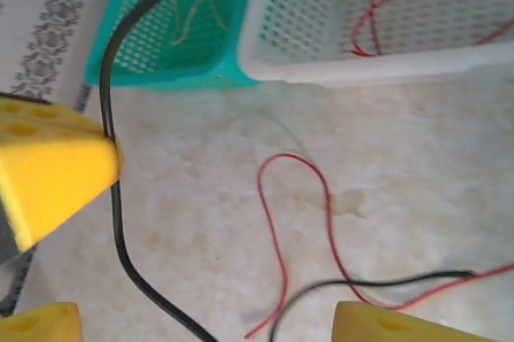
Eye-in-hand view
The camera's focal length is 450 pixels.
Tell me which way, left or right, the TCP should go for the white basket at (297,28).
right
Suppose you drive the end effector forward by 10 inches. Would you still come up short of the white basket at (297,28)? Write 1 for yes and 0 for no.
1
